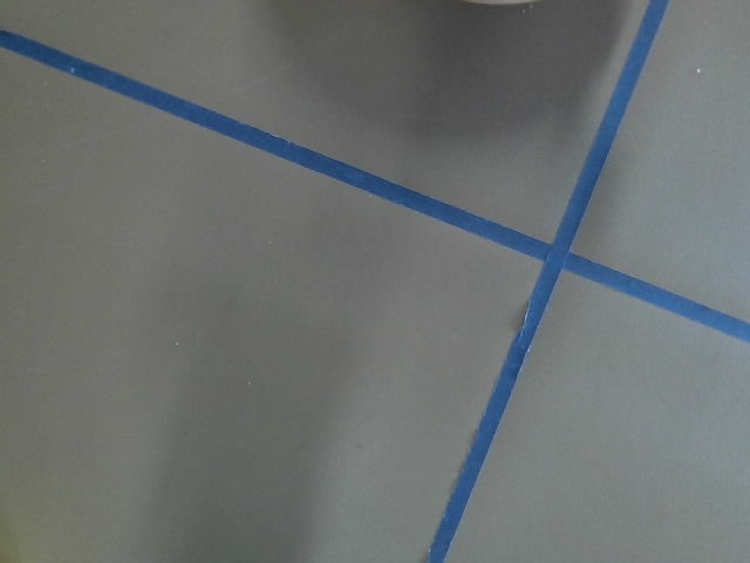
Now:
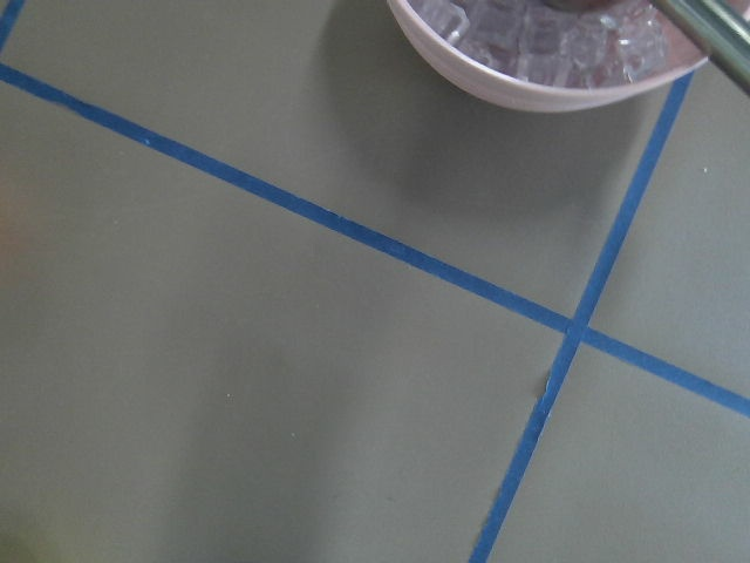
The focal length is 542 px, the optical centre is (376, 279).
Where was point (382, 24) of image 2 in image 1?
out of view
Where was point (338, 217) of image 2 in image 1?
[287, 143]
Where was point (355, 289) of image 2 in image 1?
[311, 222]
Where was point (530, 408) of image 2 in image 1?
[508, 344]
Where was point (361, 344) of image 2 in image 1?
[320, 282]
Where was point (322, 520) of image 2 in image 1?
[288, 472]
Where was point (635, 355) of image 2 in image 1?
[623, 282]
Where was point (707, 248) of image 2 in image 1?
[701, 158]
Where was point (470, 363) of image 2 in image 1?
[440, 297]
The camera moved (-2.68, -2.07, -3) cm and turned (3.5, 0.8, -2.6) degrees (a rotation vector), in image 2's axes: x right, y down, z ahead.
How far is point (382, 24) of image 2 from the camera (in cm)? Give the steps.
Match in image 1: out of view, so can't triangulate
Depth ≈ 33.9 cm
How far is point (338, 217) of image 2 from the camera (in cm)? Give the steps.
Match in image 1: (287, 143)
Lens distortion: small
Corrected for the turn = (287, 143) rotated by (-3.5, -0.8, 2.6) degrees = (286, 173)
Parallax in x = 286 − 338 = -52 px
Pixels from centre = 286 − 376 = -90 px
Depth = (focal length × move right − pixels from centre × move ahead) / parallax = (542 × (-2.68) − (-90) × (-3)) / (-52) = (-1452.56 − 270) / (-52) = -1722.56 / (-52) = 33.1 cm
